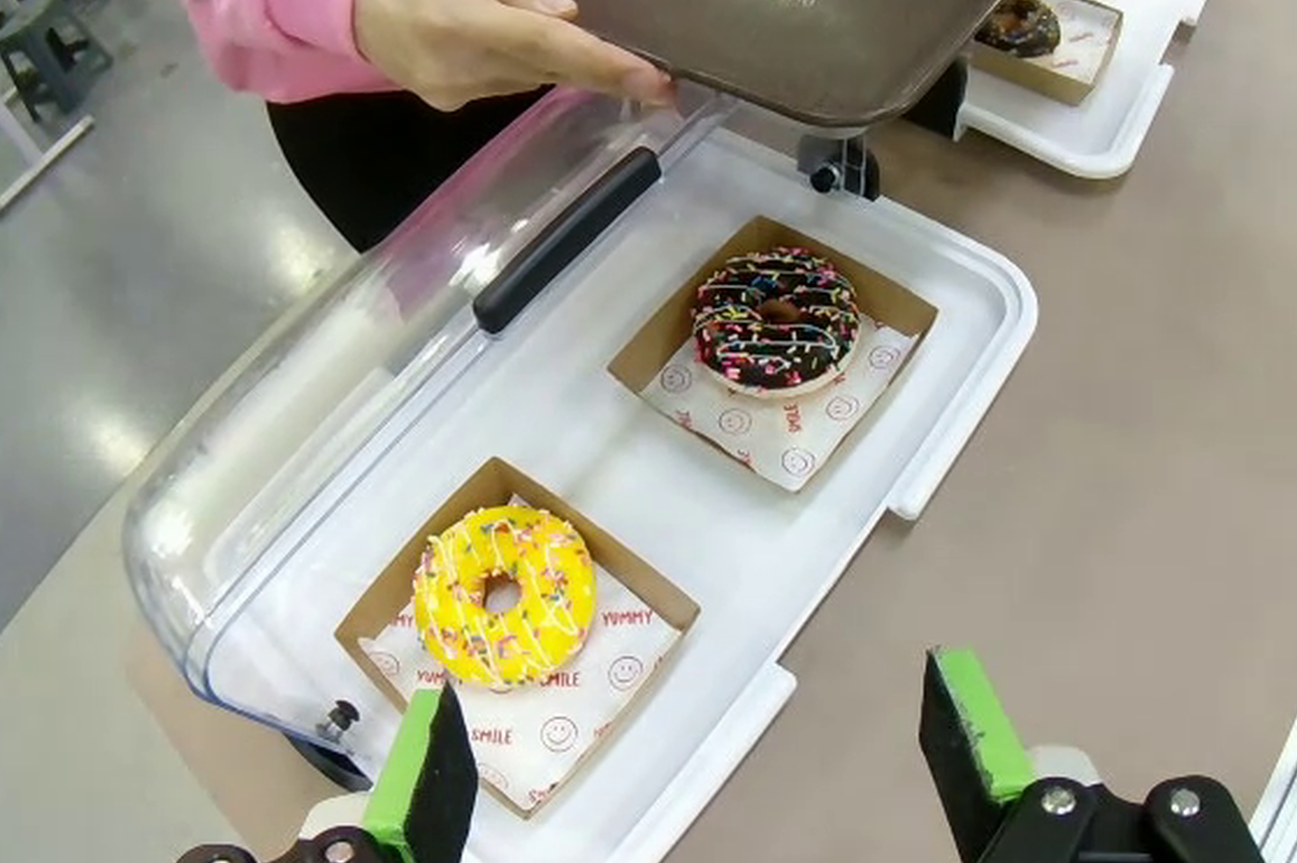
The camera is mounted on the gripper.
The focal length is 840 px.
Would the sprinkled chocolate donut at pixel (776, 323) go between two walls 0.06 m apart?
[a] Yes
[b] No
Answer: b
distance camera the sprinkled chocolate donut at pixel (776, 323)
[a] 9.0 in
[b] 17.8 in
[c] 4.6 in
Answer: b
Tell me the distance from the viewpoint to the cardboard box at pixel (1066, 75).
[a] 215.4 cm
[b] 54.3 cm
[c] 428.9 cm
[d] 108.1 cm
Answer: b
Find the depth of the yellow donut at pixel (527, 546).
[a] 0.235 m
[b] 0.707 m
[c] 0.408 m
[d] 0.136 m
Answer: c
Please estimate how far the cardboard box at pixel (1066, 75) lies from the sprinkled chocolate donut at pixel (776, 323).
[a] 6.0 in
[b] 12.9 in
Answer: b
